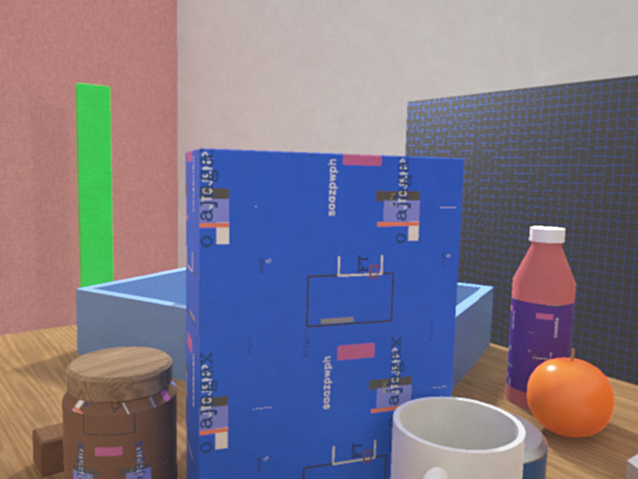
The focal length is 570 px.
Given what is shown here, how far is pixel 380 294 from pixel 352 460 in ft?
0.328

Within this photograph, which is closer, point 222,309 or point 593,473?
point 222,309

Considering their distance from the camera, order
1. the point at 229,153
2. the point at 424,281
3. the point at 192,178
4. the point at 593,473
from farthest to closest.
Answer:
the point at 593,473 → the point at 424,281 → the point at 192,178 → the point at 229,153

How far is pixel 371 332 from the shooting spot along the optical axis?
0.329m

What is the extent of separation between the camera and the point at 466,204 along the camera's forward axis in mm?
1037

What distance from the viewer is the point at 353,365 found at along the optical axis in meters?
0.328

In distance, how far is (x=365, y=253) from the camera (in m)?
0.322

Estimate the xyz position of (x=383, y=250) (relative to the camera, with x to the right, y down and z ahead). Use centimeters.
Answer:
(3.7, 0.7, 32.6)

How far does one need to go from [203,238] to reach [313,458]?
14.3cm

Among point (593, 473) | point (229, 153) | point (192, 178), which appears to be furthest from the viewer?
point (593, 473)

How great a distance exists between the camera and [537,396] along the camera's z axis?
0.462 metres

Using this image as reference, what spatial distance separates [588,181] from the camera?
0.859m

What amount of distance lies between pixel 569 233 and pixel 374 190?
672mm

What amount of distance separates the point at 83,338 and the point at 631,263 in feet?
2.436

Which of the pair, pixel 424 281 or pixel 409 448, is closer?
pixel 409 448

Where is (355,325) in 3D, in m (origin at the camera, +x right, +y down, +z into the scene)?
(0.021, 0.050, 0.325)

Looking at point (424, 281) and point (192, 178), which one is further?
point (424, 281)

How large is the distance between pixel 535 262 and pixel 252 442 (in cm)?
32.4

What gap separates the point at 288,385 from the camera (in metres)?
0.316

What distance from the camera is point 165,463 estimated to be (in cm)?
33.8

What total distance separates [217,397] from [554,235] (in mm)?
350

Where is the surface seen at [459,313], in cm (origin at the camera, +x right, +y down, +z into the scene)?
(14.1, 7.5, 56.9)

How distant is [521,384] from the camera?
1.723 feet
